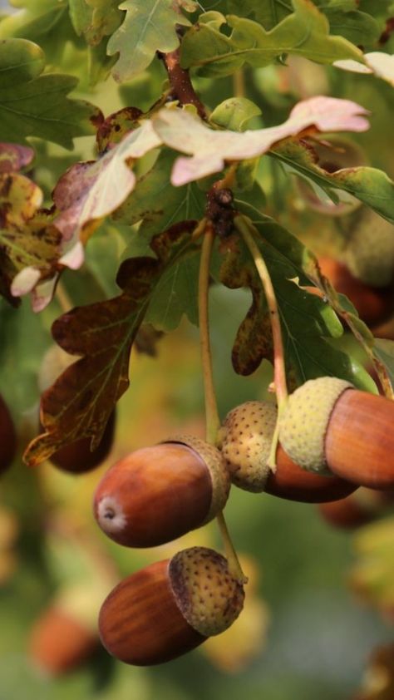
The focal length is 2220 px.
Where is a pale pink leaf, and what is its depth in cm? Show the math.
Location: (247, 141)
Opposite edges: (167, 145), (366, 111)
Size in pixels = √((366 - 167)² + (145 - 111)²) = 202 px
Physical size ≈ 3.4 cm
Depth = focal length × physical size / size in pixels = 2220 × 3.4 / 202 = 37.4 cm
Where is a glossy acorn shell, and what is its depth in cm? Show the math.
Location: (154, 495)
Opposite edges: (98, 523), (208, 470)
Size in pixels = √((208 - 98)² + (523 - 470)²) = 122 px
Physical size ≈ 2.1 cm
Depth = focal length × physical size / size in pixels = 2220 × 2.1 / 122 = 38.2 cm
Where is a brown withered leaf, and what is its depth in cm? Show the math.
Location: (102, 349)
Opposite edges: (36, 464), (185, 221)
Size in pixels = √((185 - 36)² + (464 - 221)²) = 285 px
Physical size ≈ 5.2 cm
Depth = focal length × physical size / size in pixels = 2220 × 5.2 / 285 = 40.5 cm
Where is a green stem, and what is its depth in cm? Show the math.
Location: (209, 384)
Opposite edges: (209, 222), (236, 579)
Size in pixels = √((236 - 209)² + (579 - 222)²) = 358 px
Physical size ≈ 6.5 cm
Depth = focal length × physical size / size in pixels = 2220 × 6.5 / 358 = 40.3 cm
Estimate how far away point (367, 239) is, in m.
0.514
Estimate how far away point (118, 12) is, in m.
0.439
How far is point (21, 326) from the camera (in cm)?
52.3
